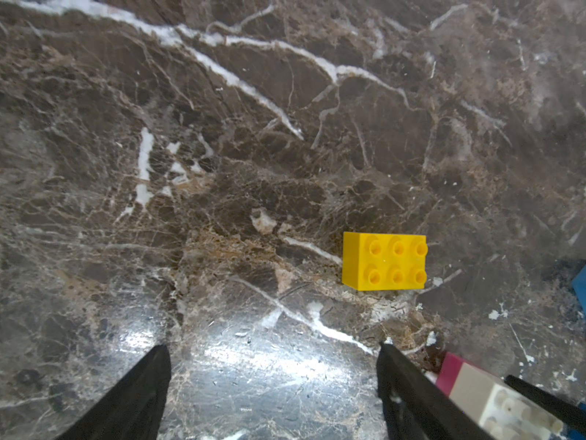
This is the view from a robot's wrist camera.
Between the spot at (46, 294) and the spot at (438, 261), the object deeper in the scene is the spot at (438, 261).
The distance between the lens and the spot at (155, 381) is 8.0 cm.
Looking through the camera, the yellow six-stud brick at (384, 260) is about 15.2 cm away.
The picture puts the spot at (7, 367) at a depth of 10.7 cm.
